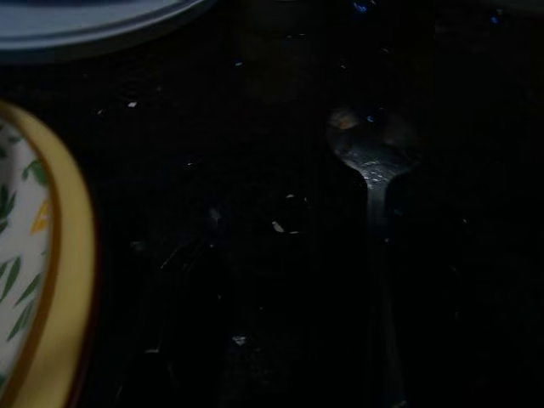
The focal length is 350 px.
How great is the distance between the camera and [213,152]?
0.148 m

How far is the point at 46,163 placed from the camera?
110mm

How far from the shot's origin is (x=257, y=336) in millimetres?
95

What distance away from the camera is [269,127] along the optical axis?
162mm

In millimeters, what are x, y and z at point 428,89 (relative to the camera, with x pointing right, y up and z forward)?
(85, 63, 189)

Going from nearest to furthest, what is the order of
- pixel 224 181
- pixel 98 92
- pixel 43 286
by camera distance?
pixel 43 286 < pixel 224 181 < pixel 98 92

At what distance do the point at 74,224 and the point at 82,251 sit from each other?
1.0cm

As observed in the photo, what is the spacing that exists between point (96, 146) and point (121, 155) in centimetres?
1.4

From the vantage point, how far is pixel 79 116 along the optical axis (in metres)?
0.164

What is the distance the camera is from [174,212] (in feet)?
0.370

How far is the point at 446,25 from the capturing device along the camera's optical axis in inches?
9.32

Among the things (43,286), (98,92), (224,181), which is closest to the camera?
(43,286)

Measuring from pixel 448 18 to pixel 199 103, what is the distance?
194mm

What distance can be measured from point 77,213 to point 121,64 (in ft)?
0.414

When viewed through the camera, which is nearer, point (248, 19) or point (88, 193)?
point (88, 193)

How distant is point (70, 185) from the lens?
4.30 inches

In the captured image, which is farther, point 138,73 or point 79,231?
point 138,73

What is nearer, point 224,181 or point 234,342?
point 234,342

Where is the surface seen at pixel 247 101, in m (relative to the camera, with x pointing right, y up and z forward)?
(-0.013, 0.052, 0.175)

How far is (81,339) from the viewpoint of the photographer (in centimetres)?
8.0

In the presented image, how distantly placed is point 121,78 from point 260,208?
0.401 ft

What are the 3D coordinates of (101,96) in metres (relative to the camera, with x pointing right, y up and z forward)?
(-0.088, 0.055, 0.176)

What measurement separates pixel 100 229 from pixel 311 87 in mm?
129
